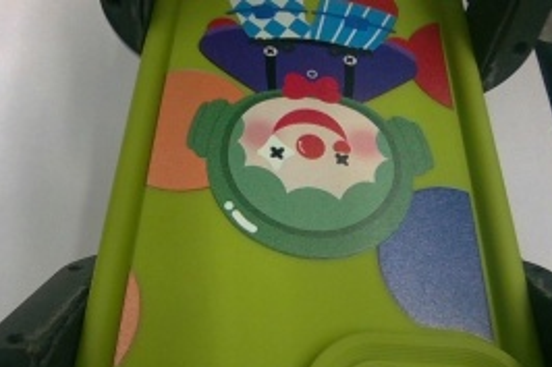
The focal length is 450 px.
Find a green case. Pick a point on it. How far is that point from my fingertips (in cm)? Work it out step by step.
Where the fingertips would meet: at (298, 274), depth ≈ 11.2 cm
Green case: at (310, 359), depth ≈ 6.7 cm
Forward = object depth - fingertip depth = 6.7 - 11.2 = -4.5 cm
Right of the fingertips ≈ -0.2 cm
Down from the fingertips ≈ 1.0 cm
Distance = √(forward² + right² + down²) = √((-4.5)² + (-0.2)² + 1.0²) = 4.6 cm
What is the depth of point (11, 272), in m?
0.158
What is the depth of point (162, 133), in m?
0.083
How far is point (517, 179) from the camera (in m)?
0.183
